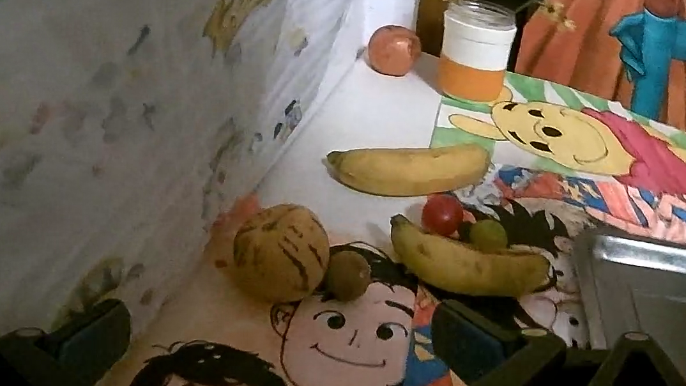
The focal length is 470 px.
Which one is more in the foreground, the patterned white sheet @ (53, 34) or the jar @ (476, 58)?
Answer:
patterned white sheet
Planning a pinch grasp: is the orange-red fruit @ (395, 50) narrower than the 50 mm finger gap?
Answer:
No.
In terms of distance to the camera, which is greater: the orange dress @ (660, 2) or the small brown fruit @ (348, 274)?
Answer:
orange dress
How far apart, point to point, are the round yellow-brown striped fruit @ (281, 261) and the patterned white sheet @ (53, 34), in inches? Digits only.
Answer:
6.5
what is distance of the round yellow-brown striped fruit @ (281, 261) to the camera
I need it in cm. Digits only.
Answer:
24.2
